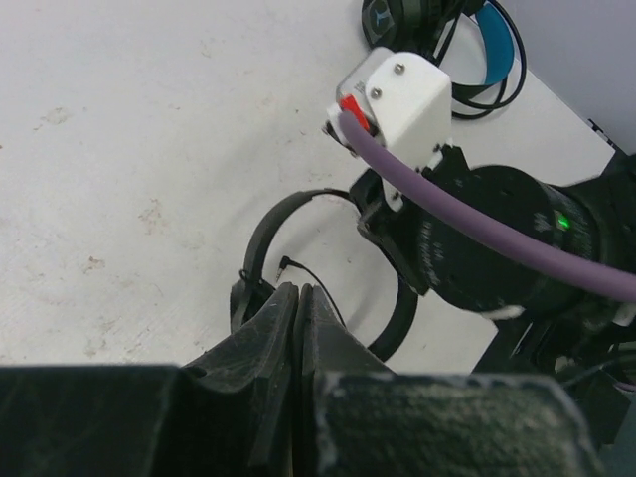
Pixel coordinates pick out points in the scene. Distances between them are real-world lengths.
Q: Please determine how far apart the spot at pixel (225,217) and the spot at pixel (329,229) are.
A: 4.4 inches
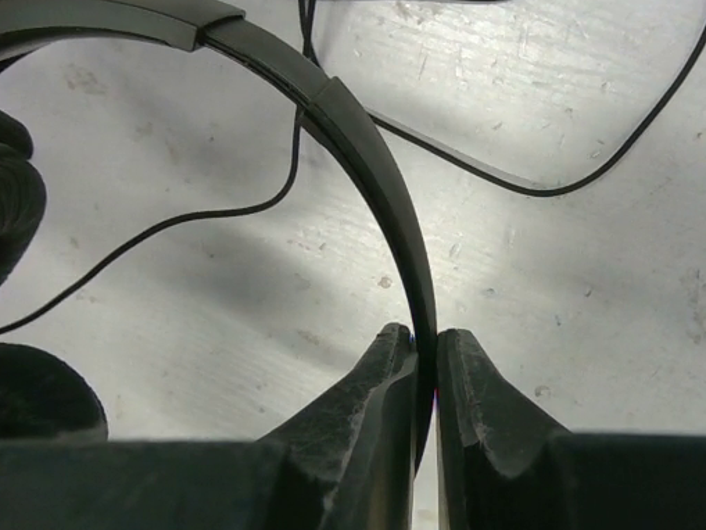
Q: Please determine how far apart the spot at pixel (211,269) and the spot at pixel (319,258) are.
A: 2.1 inches
